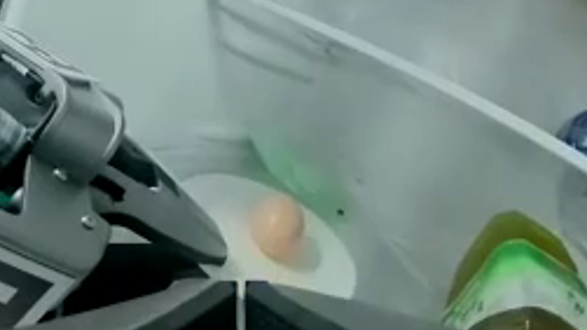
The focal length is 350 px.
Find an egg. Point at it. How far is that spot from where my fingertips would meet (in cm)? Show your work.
Where the fingertips would meet: pixel (222, 287), depth ≈ 10.7 cm
Egg: pixel (274, 216), depth ≈ 24.6 cm
Ahead = object depth − fingertip depth = 24.6 − 10.7 = 13.9 cm
Right of the fingertips ≈ 2.9 cm
Down from the fingertips ≈ 1.5 cm
Distance = √(ahead² + right² + down²) = √(13.9² + 2.9² + 1.5²) = 14.3 cm
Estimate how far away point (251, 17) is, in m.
0.36
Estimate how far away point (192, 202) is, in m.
0.20
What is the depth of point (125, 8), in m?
0.25
